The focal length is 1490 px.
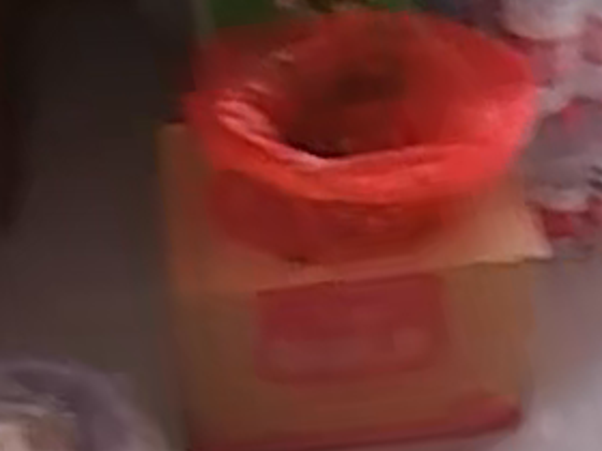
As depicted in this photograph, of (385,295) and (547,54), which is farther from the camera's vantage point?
(547,54)

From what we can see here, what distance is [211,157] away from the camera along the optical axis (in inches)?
57.36

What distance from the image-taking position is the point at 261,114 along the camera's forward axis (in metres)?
1.399

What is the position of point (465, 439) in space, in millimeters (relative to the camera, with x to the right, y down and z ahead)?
(182, 238, 1651)

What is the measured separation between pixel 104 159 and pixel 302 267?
35.6cm

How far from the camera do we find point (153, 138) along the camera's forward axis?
65.57 inches

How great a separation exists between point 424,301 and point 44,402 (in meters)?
0.384

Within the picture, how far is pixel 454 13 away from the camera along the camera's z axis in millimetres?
1626

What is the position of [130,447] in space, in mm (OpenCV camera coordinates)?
(-159, 206, 1374)

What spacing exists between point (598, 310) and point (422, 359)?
0.564m

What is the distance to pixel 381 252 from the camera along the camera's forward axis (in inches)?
56.31

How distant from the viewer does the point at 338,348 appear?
4.984 feet

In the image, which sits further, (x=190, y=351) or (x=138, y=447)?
(x=190, y=351)

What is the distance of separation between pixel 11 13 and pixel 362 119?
1.298 feet

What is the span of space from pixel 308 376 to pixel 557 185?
390 millimetres

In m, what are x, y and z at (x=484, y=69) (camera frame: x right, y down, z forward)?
(0.186, -0.158, 1.508)

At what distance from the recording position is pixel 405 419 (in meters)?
1.613

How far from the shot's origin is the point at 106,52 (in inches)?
62.93

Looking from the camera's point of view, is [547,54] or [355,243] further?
[547,54]

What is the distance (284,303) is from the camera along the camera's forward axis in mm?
1488

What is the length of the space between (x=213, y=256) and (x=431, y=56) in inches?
11.83
